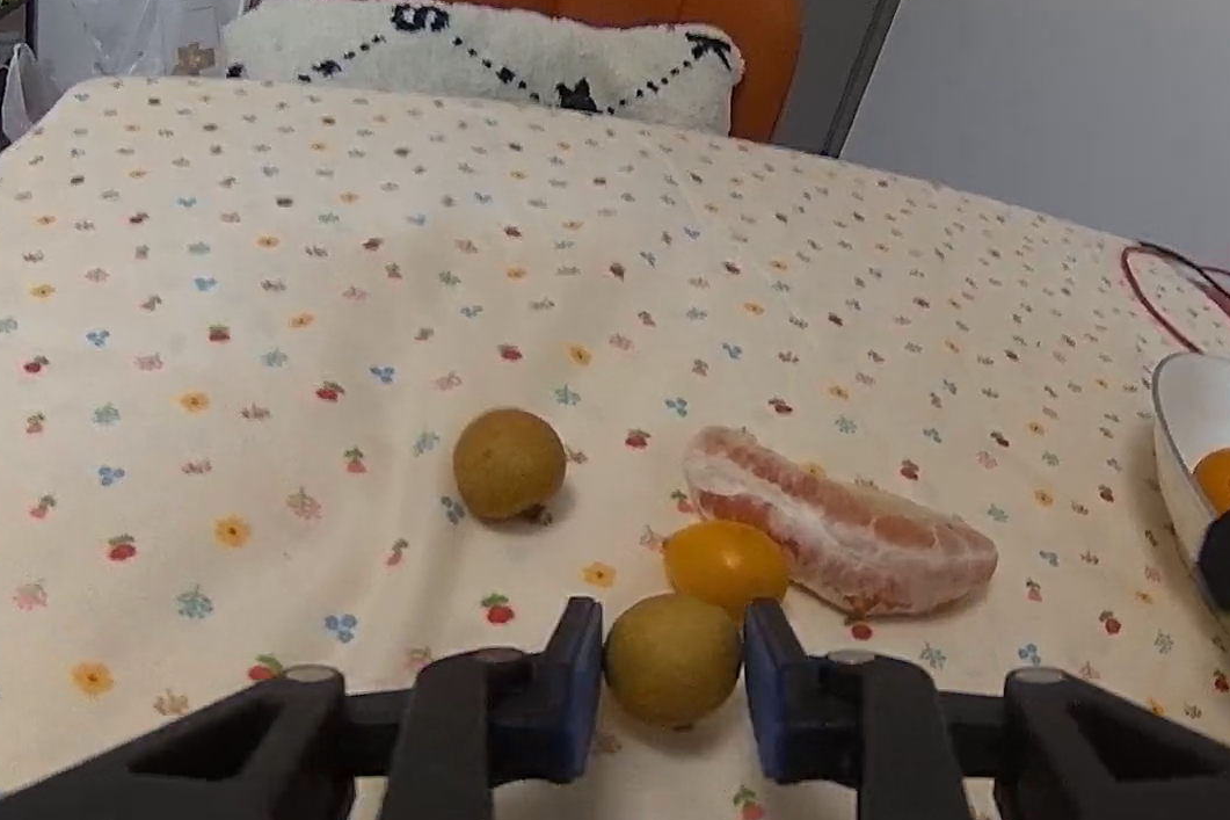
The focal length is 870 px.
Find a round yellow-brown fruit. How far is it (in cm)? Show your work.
Location: (723, 563)
Edge pixels: (670, 536), (784, 593)
Apparent size = √((784 − 670)² + (593 − 536)²) = 127 px
True size ≈ 2.9 cm
Distance = focal length × true size / apparent size = 870 × 2.9 / 127 = 19.9 cm
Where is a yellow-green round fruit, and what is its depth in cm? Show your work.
Location: (511, 458)
Edge pixels: (455, 479), (562, 444)
Apparent size = √((562 − 455)² + (479 − 444)²) = 113 px
True size ≈ 2.7 cm
Distance = focal length × true size / apparent size = 870 × 2.7 / 113 = 20.8 cm
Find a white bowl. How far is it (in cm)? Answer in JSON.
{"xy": [1207, 406], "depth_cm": 32.3}
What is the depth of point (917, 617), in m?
0.217
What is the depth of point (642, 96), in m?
0.753
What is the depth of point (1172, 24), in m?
1.069
